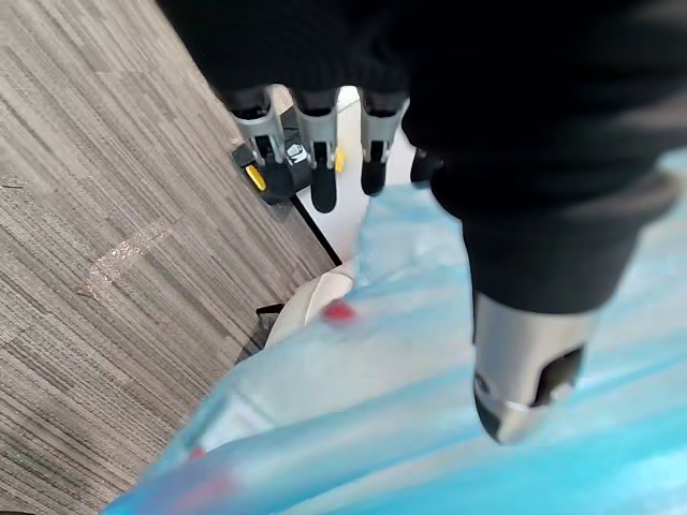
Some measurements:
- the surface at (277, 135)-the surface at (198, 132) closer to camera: the surface at (277, 135)
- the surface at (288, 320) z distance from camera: 866 millimetres
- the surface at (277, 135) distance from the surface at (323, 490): 180 millimetres
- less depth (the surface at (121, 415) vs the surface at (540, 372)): the surface at (540, 372)
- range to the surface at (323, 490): 171 millimetres
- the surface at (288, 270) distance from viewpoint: 1479 millimetres
